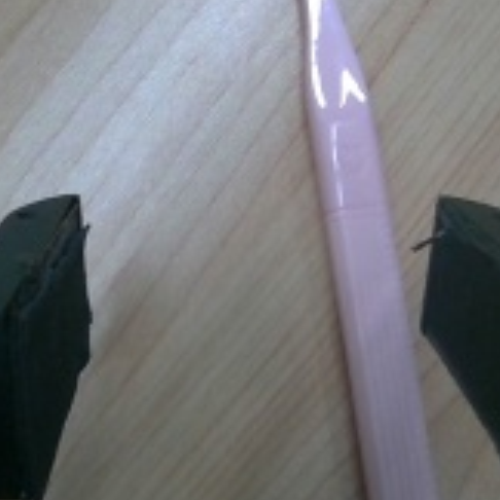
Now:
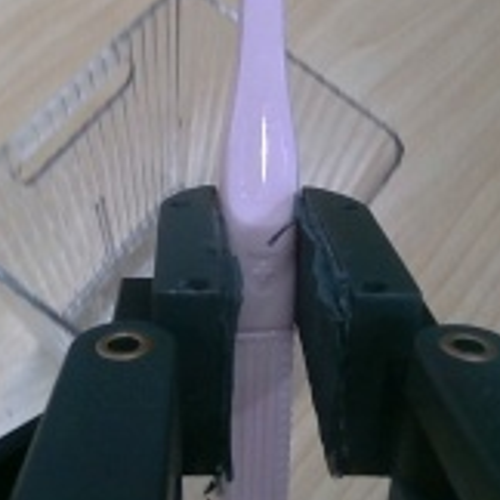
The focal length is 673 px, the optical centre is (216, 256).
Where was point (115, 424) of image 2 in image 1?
on the gripper
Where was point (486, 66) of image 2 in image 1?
out of view
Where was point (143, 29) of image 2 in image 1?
out of view
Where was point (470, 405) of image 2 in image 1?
on the gripper
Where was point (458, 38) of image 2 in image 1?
out of view
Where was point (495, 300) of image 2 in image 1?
out of view
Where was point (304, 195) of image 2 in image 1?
on the gripper
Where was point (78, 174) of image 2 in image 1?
out of view
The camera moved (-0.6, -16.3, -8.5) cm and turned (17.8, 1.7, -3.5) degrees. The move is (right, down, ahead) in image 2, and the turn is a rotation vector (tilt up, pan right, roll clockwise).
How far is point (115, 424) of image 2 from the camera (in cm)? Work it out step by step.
Same point in image 1: it moves with the camera, so can't triangulate
Estimated depth ≈ 6.5 cm
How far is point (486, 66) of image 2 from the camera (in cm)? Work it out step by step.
Same point in image 1: out of view, so can't triangulate
Estimated depth ≈ 35.8 cm
